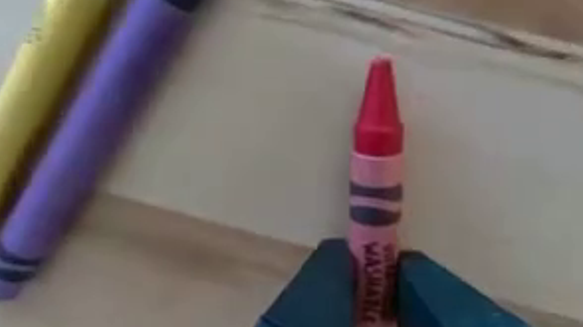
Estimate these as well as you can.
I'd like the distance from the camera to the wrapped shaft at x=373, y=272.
Approx. 9.1 centimetres
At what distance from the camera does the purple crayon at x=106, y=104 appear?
Approx. 8.7 centimetres
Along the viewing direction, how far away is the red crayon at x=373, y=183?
Approx. 8.7 centimetres
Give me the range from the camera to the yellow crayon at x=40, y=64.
Approx. 8.9 centimetres
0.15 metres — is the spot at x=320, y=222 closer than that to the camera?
Yep
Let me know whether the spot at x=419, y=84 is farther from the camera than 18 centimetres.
Nope
